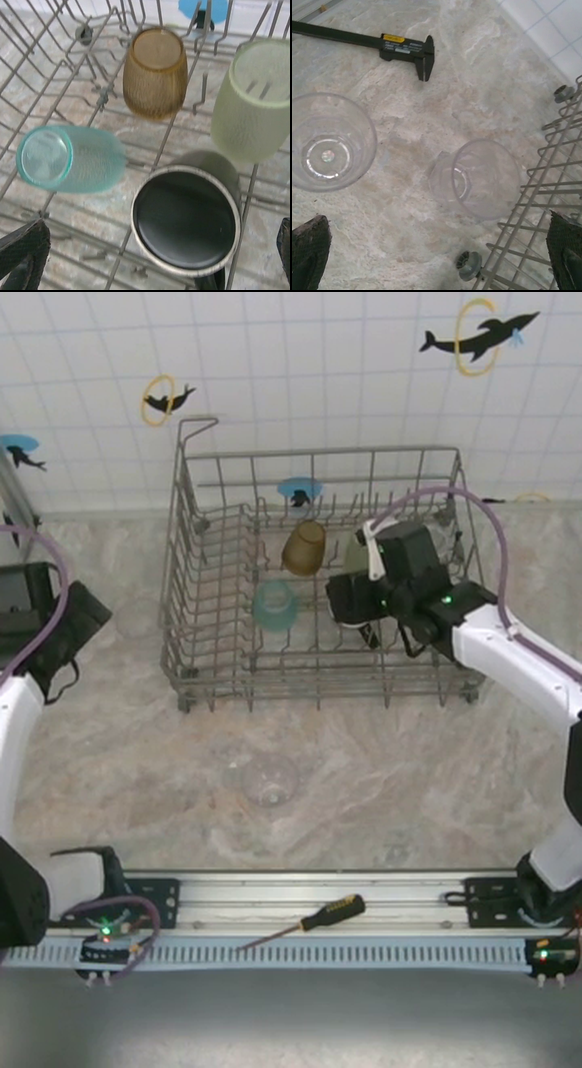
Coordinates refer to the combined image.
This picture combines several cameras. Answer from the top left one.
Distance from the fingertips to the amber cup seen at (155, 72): 6in.
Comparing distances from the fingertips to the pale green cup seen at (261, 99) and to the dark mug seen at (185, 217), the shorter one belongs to the dark mug.
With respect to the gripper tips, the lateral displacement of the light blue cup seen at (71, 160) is 3in left.
